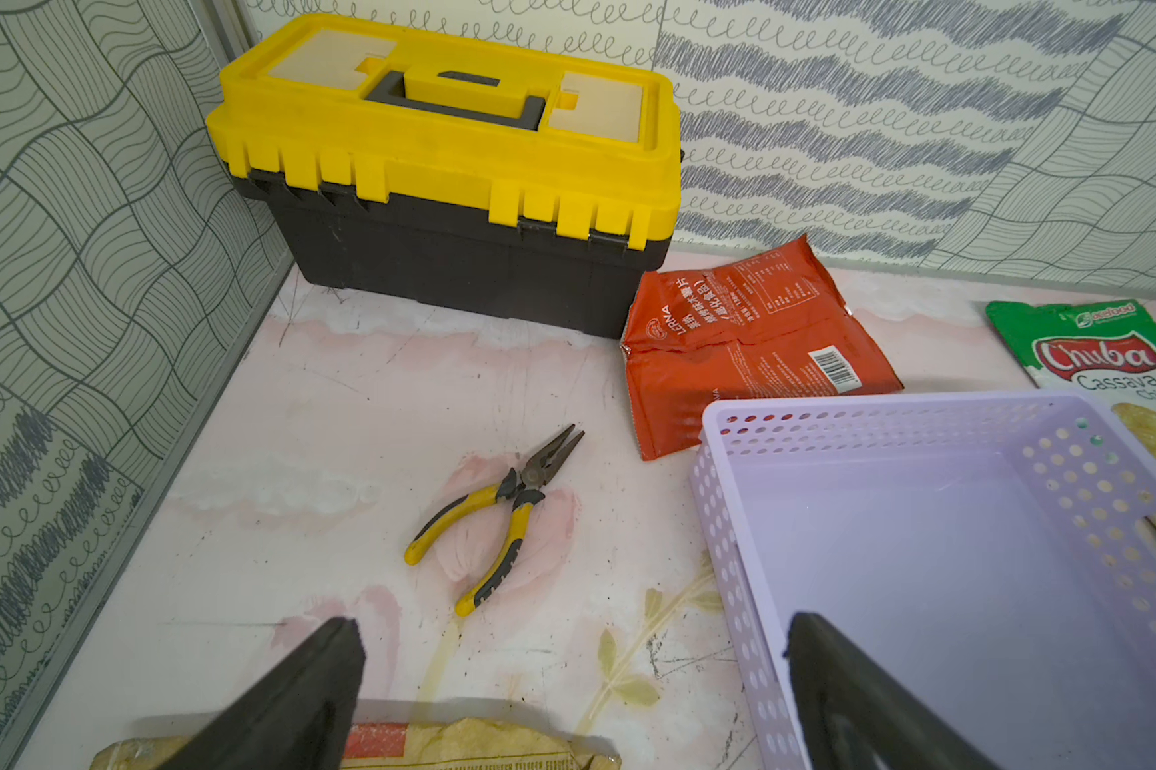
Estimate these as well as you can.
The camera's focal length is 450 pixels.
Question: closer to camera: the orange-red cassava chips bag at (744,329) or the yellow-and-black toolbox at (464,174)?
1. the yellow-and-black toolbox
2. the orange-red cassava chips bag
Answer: 1. the yellow-and-black toolbox

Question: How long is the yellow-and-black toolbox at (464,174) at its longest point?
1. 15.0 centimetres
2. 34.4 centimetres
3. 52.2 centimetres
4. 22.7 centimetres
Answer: 2. 34.4 centimetres

